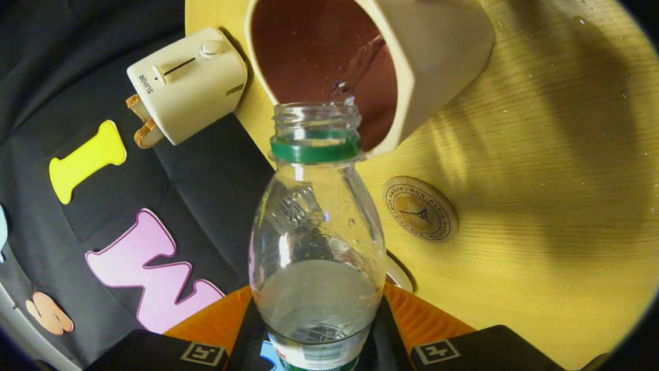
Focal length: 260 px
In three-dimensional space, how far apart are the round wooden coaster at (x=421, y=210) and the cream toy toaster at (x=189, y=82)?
Looks like 34.5 cm.
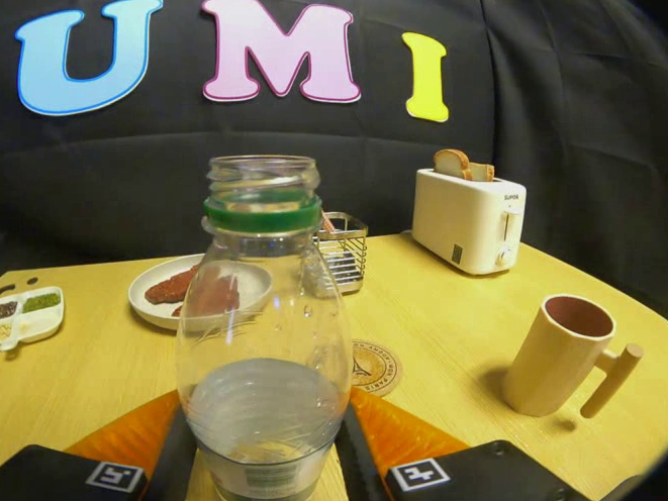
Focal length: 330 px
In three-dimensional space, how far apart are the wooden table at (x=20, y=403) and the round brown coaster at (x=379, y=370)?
Looks like 35.8 cm.
